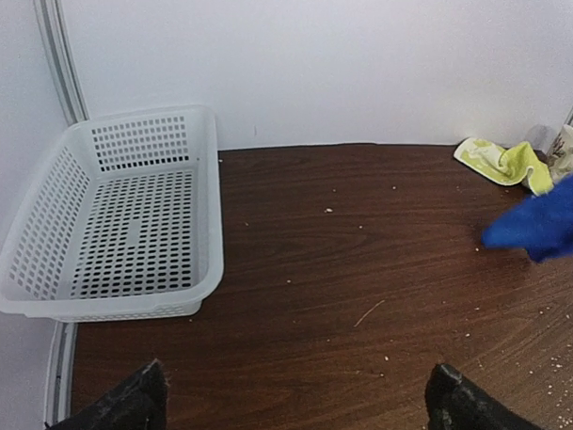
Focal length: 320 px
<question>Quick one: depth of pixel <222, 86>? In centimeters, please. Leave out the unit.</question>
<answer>49.0</answer>
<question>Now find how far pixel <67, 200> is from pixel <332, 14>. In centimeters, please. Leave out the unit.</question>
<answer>50.0</answer>
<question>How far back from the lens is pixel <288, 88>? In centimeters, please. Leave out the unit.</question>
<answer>51.4</answer>
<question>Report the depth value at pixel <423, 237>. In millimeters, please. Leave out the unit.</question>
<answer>455</answer>
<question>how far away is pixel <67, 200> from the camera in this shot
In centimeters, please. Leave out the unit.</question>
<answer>40.2</answer>
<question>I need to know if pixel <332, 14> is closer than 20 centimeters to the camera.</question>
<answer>No.</answer>
